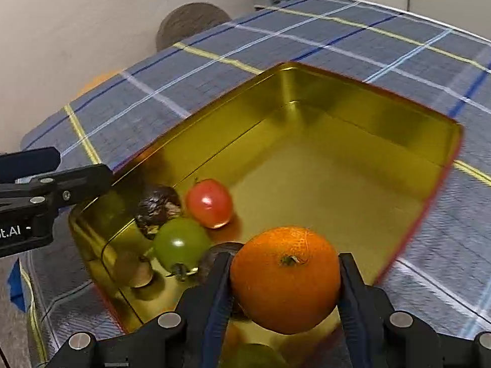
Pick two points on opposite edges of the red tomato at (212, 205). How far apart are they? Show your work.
Physical size ≈ 3.4 cm
Opposite edges: (193, 186), (228, 221)
Apparent size = √((228 - 193)² + (221 - 186)²) = 49 px
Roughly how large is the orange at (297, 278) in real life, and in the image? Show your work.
Physical size ≈ 3.7 cm
Opposite edges: (233, 291), (339, 270)
Apparent size = √((339 - 233)² + (291 - 270)²) = 108 px
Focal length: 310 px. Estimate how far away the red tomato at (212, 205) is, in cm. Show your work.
Depth = focal length · physical size / apparent size = 310 · 3.4 / 49 = 21.5 cm
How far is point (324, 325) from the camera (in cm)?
16.1
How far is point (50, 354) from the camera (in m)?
0.148
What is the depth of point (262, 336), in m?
0.160
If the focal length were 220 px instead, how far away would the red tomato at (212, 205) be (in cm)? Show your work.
Depth = focal length · physical size / apparent size = 220 · 3.4 / 49 = 15.3 cm
